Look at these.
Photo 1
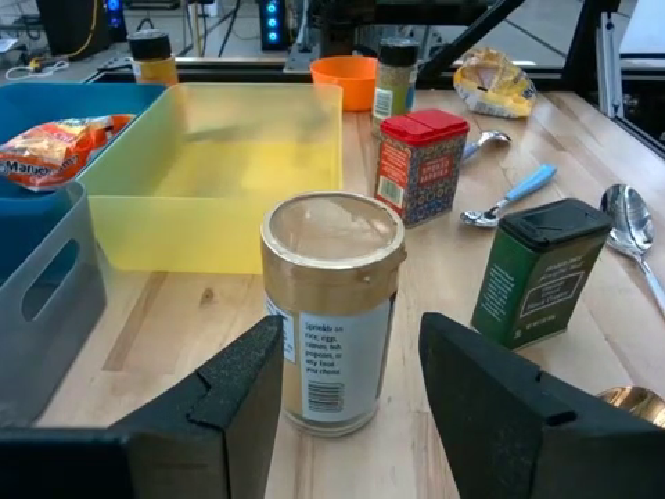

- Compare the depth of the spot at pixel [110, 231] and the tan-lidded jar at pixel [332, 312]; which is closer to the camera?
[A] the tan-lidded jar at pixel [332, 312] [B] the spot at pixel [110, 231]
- [A]
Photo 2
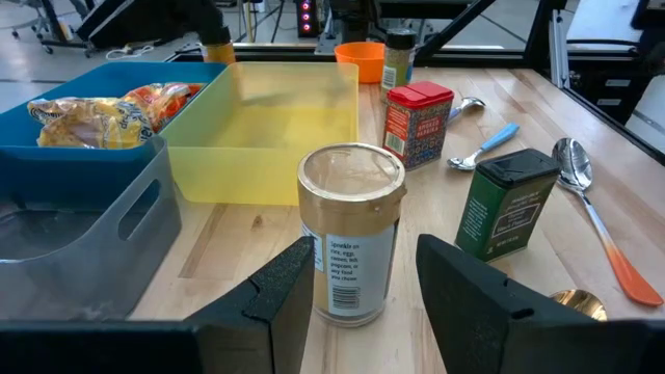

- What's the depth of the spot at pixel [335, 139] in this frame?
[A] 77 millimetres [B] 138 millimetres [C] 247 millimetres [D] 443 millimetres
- [D]
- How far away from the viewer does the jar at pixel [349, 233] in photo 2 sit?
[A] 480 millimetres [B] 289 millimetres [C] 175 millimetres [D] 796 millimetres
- [C]
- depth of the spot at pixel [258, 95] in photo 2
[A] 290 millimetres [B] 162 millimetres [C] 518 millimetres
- [C]
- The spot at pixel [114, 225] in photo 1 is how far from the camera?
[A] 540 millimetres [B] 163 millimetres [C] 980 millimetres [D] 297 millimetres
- [D]
